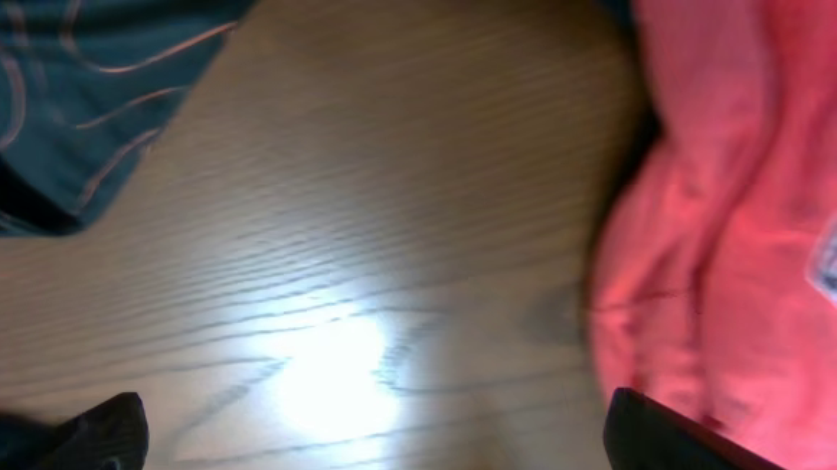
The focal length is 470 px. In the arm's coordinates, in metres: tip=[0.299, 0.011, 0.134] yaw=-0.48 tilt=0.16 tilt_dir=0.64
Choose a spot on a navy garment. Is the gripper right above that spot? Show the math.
Navy garment: at (56, 78)
Where the gripper would land: (353, 244)
Error right in the picture: about -0.131 m
Error up in the picture: about 0.077 m
Picture right, in the arm's axes = (cos(yaw), sin(yaw)) = (cos(-0.48), sin(-0.48)) = (0.887, -0.462)
Picture up, in the arm's axes = (-sin(yaw), cos(yaw)) = (0.462, 0.887)
Move = error right * picture right + error up * picture up = -0.131 * (0.887, -0.462) + 0.077 * (0.462, 0.887) = (-0.081, 0.129) m
Target = tip + move = (0.299, 0.011) + (-0.081, 0.129) = (0.218, 0.140) m
Length of the move = sqrt((-0.081)^2 + 0.129^2) = 0.152 m
Lined up (within 0.02 m)? 0.152 >= 0.02, so no
